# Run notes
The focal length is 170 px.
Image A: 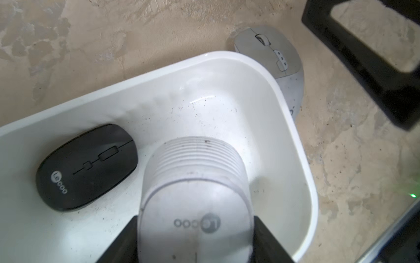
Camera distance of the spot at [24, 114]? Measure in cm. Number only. 15.2
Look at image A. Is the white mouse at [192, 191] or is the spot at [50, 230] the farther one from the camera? spot at [50, 230]
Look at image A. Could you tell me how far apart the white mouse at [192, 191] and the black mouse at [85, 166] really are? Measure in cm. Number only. 12.1
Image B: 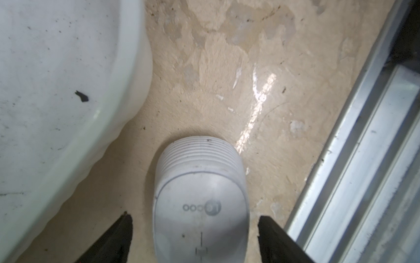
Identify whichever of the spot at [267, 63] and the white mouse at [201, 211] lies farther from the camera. spot at [267, 63]
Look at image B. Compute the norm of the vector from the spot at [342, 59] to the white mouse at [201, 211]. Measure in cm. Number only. 12.7
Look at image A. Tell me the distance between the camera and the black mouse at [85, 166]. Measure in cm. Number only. 13.6
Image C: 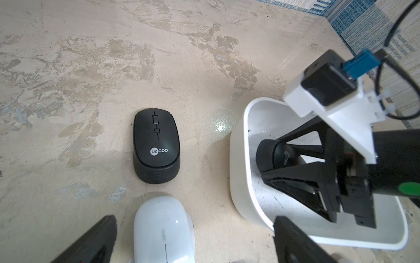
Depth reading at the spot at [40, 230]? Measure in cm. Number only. 14.7
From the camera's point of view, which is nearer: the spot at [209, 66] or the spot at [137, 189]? spot at [137, 189]
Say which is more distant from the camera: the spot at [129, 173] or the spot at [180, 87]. spot at [180, 87]
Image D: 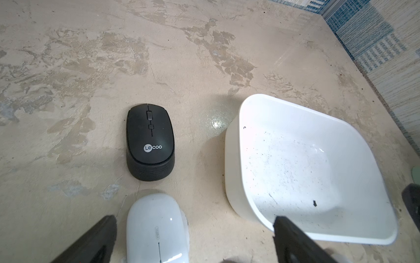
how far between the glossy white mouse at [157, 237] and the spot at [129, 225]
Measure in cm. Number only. 3.2
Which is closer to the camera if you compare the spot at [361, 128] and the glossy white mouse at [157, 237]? glossy white mouse at [157, 237]
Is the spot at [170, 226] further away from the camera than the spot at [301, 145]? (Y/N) N
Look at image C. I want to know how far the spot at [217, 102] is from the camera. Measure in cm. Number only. 29.1
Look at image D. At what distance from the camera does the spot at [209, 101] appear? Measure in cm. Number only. 28.2
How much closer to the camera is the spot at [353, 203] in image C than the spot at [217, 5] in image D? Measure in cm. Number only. 25.6
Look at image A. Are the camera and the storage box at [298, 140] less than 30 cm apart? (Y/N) Y
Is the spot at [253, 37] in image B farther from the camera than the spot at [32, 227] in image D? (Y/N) N
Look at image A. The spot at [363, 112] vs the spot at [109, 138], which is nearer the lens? spot at [109, 138]
